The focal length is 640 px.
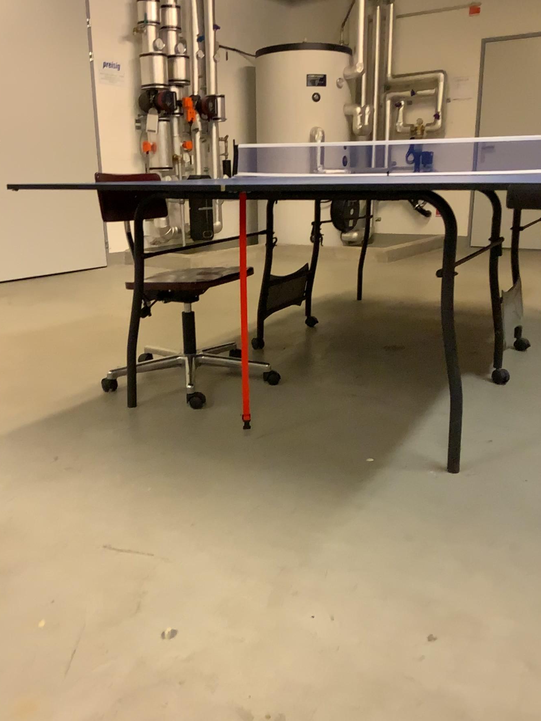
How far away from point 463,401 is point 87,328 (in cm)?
200

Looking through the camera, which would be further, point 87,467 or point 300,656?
point 87,467

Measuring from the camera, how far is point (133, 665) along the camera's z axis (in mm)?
1057

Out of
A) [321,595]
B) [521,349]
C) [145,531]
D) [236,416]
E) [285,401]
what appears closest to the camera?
[321,595]

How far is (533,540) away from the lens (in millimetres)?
1397

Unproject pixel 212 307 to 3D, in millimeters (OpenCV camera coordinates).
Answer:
(-288, -264, 3201)

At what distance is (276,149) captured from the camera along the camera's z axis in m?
3.00

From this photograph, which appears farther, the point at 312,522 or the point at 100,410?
the point at 100,410

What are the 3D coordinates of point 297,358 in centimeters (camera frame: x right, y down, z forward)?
(12, -1, 278)

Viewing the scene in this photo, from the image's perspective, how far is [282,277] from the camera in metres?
3.13

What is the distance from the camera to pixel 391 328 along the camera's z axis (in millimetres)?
3265

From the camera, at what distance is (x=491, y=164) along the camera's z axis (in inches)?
100

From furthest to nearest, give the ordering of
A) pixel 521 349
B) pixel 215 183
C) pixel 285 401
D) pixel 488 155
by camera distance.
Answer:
pixel 521 349, pixel 488 155, pixel 285 401, pixel 215 183

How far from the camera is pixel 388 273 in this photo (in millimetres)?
4729

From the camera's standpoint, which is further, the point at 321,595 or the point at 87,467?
the point at 87,467

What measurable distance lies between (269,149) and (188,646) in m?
2.40

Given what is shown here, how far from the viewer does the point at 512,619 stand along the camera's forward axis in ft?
3.77

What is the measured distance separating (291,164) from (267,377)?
103cm

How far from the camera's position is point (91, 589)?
125 cm

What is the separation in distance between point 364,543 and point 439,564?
17cm

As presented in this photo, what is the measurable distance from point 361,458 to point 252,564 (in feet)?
1.93

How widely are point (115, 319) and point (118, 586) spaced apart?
2.47m

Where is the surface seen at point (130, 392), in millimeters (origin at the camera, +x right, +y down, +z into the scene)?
(-491, 111, 2262)
